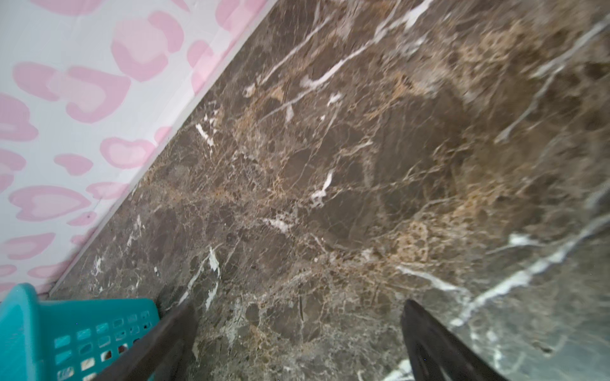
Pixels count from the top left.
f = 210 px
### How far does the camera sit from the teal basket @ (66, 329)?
~0.165 m

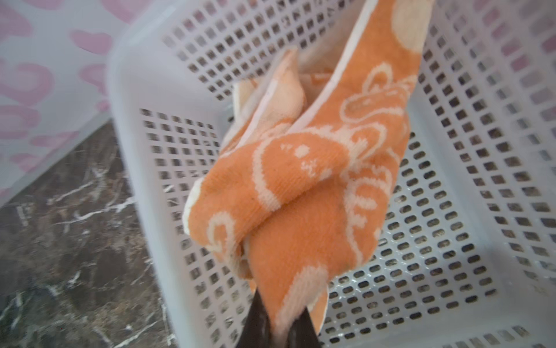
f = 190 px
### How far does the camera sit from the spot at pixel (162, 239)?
~0.129 m

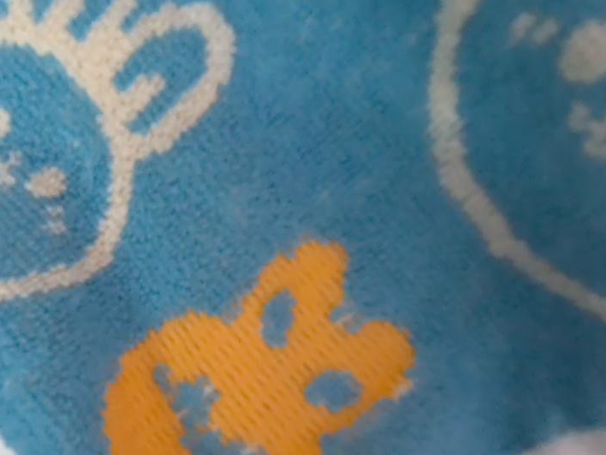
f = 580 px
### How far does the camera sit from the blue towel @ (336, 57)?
~0.103 m

